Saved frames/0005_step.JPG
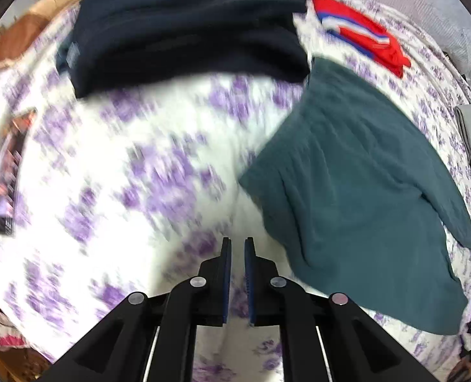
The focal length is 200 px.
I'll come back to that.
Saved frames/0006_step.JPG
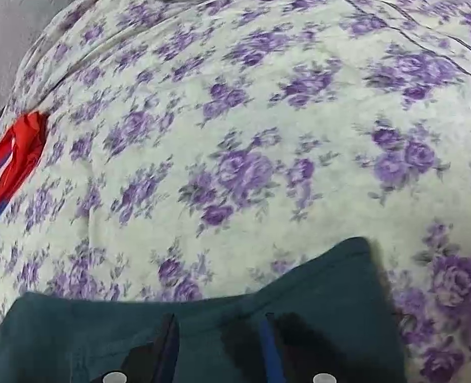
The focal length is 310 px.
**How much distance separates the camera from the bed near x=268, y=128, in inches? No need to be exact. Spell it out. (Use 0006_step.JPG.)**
Nine inches.

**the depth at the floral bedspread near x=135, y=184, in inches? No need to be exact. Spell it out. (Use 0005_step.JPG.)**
Five inches.

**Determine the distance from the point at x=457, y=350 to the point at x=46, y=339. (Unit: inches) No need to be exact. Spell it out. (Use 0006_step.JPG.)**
Eleven inches.

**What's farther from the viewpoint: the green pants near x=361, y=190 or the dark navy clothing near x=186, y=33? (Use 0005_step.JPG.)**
The green pants.

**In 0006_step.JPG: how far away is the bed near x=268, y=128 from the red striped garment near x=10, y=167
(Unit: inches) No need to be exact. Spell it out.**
Nineteen inches.

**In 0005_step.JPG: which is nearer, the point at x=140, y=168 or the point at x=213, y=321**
The point at x=213, y=321.

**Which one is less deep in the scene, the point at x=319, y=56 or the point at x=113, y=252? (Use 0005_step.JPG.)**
The point at x=113, y=252.

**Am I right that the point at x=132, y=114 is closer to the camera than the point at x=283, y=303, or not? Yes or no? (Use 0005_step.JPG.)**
No.

